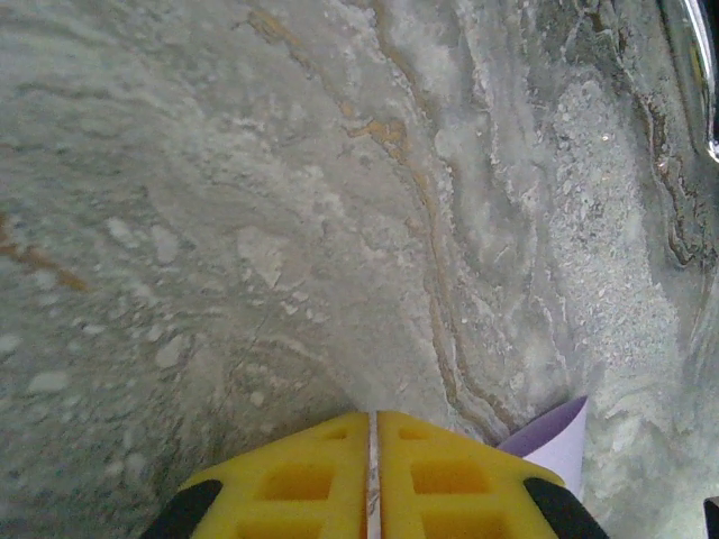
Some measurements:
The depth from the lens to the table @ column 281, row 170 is 0.074 m.
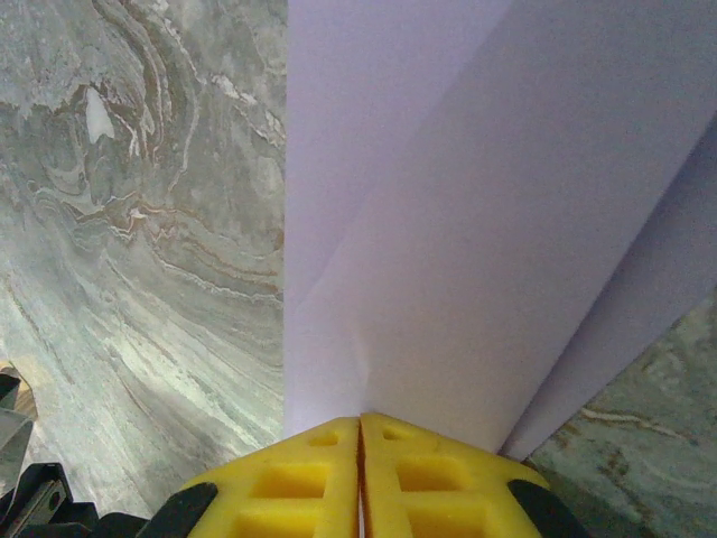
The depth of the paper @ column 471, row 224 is 0.069 m.
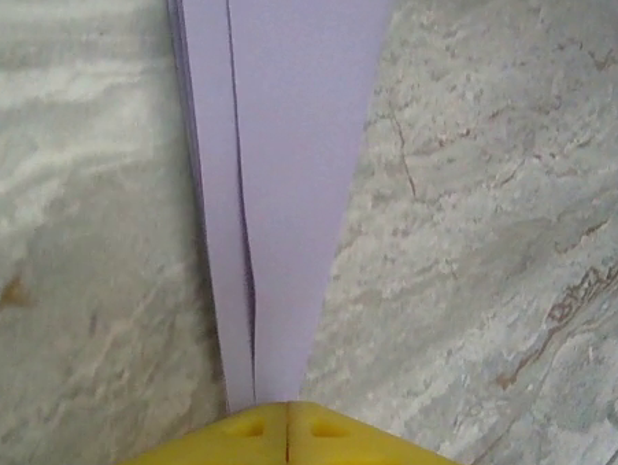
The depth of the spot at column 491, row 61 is 0.118 m.
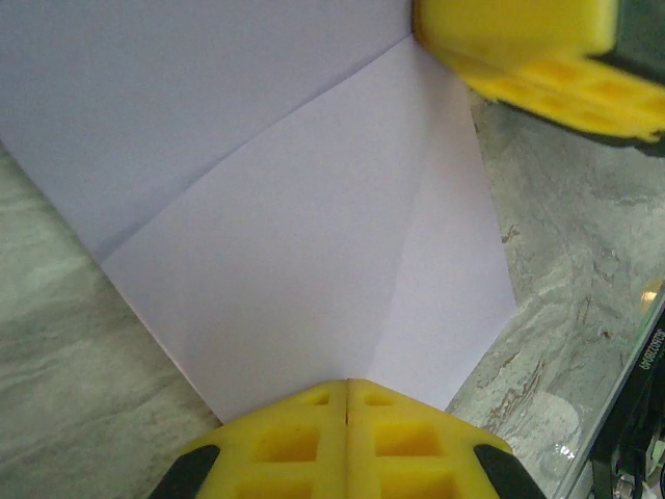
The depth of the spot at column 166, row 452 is 0.070 m.
